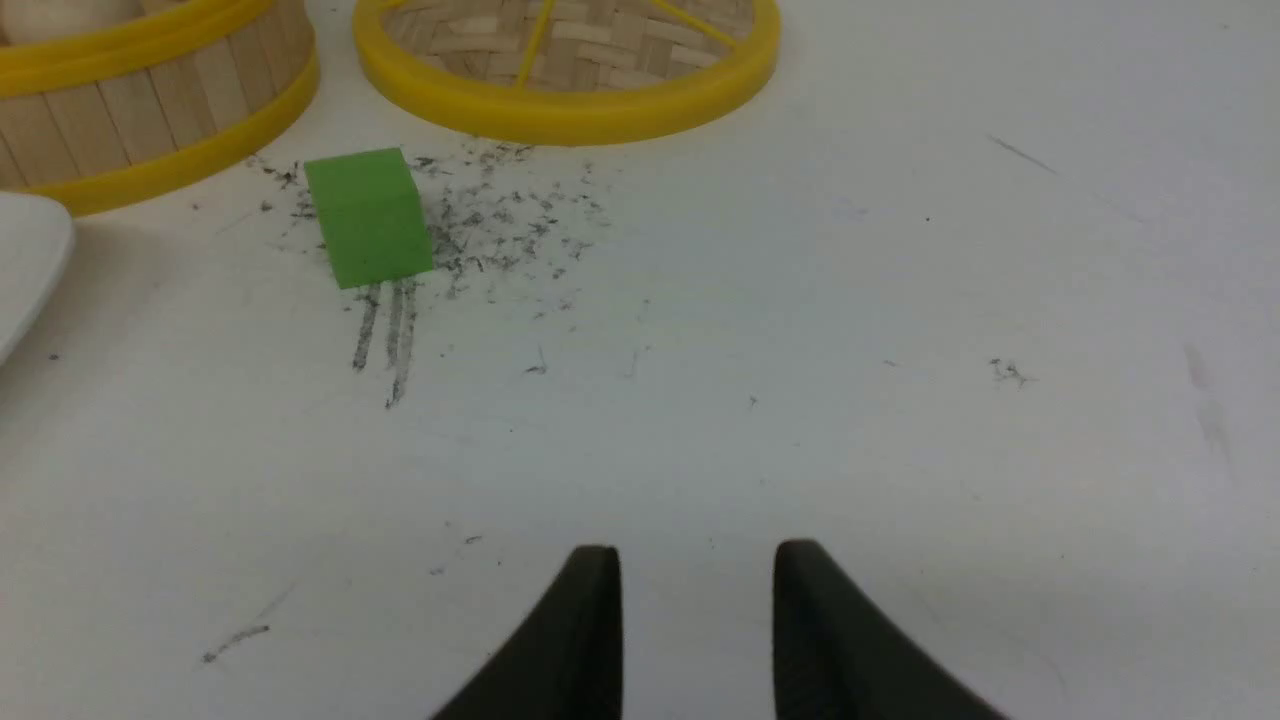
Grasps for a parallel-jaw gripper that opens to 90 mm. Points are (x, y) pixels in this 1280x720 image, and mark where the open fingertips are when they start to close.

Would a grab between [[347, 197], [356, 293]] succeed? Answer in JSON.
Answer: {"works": true}

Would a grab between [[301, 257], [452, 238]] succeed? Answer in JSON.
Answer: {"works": true}

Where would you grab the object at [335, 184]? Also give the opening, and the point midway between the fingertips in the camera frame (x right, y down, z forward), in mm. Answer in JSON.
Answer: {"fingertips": [[293, 252], [451, 225]], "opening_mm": 57, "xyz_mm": [-105, -51, 336]}

